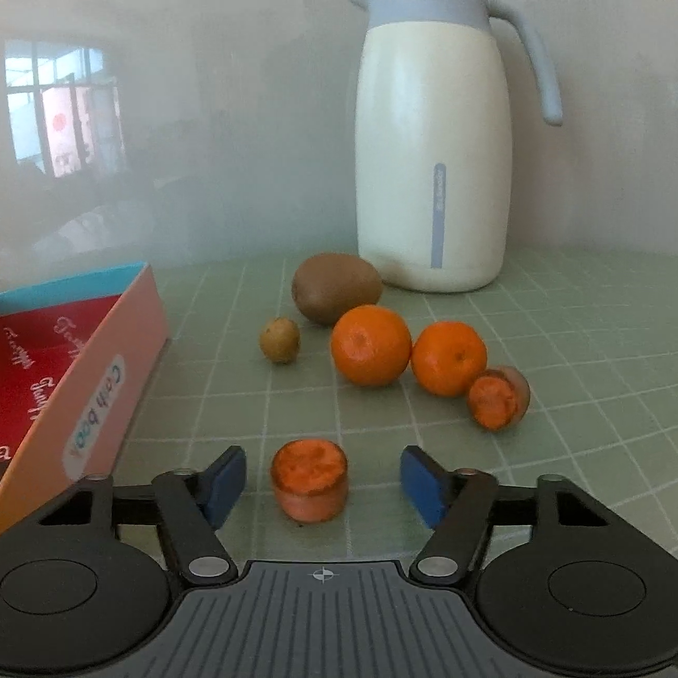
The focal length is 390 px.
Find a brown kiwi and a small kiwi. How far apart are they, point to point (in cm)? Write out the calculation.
Brown kiwi: pixel (330, 283), depth ≈ 24.0 cm
Small kiwi: pixel (281, 335), depth ≈ 21.6 cm
Gap across the image ≈ 4.4 cm
Depth gap = 24.0 - 21.6 = 2.4 cm
Straight-line distance = √(gap across the image² + depth gap²) = √(4.4² + 2.4²) = 5.0 cm
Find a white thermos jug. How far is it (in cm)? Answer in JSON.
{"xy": [432, 99], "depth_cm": 21.1}
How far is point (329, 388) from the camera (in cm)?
21.0
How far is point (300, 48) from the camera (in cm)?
27.9
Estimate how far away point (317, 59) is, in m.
0.286
